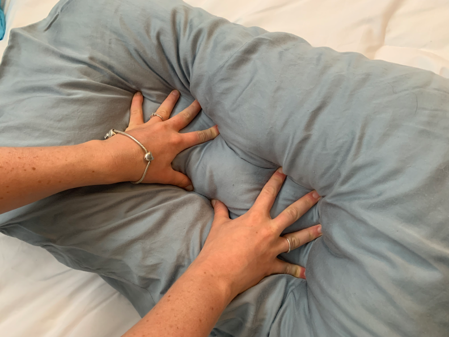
the silver bracelet located at column 145, row 157 width: 6.0 cm.
the silver bracelet located at column 145, row 157 camera range: 39.2 cm.
